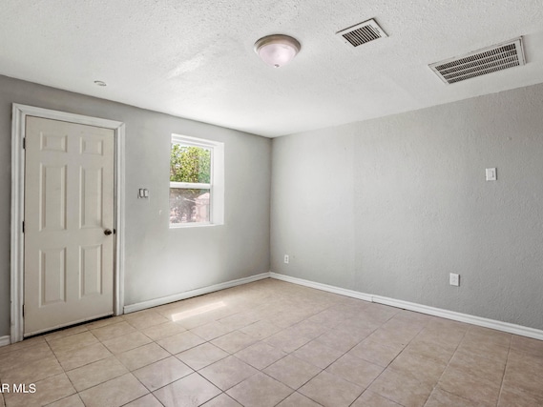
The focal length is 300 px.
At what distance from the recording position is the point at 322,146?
14.2ft

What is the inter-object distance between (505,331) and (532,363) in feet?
2.03

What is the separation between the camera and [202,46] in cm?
212

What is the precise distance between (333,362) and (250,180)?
2.98 m

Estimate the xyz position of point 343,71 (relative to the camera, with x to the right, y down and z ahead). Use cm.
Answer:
(59, -110, 249)

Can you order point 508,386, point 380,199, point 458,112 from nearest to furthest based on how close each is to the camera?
1. point 508,386
2. point 458,112
3. point 380,199

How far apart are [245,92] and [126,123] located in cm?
143

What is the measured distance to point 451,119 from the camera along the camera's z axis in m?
3.22

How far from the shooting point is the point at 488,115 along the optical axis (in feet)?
9.83

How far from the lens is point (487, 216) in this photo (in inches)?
118

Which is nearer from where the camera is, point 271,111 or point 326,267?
point 271,111

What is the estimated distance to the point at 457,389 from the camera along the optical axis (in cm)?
199

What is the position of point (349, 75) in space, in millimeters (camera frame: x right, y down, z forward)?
(672, -1097, 2578)

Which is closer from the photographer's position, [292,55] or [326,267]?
[292,55]

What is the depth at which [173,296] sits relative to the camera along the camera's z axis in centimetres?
376

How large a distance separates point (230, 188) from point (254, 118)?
43.6 inches

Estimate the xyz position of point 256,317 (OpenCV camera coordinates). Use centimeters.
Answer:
(-16, 123, 325)

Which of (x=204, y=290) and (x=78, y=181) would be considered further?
(x=204, y=290)

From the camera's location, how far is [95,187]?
3.18m

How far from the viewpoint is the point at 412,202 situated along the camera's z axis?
3505 mm

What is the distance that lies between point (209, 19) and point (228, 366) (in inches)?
94.0

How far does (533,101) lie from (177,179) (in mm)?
3916

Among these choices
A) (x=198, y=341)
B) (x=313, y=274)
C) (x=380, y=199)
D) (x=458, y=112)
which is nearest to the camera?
(x=198, y=341)
